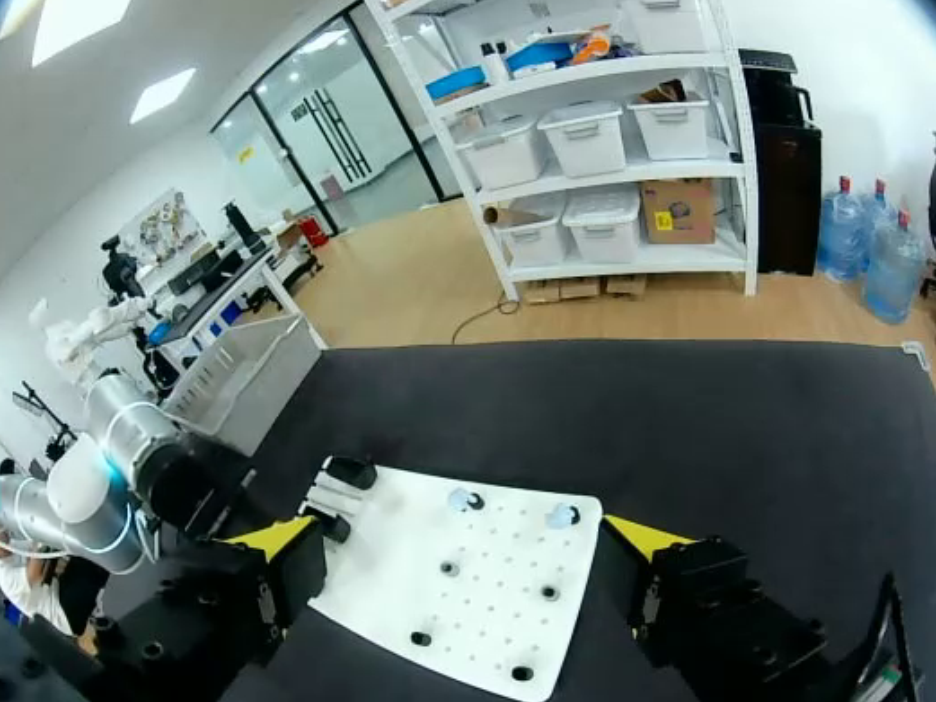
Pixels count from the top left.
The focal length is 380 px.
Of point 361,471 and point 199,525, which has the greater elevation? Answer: Point 199,525
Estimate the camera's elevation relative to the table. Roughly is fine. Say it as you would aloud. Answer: Eleven inches
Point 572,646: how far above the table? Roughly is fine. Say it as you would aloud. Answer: Zero inches
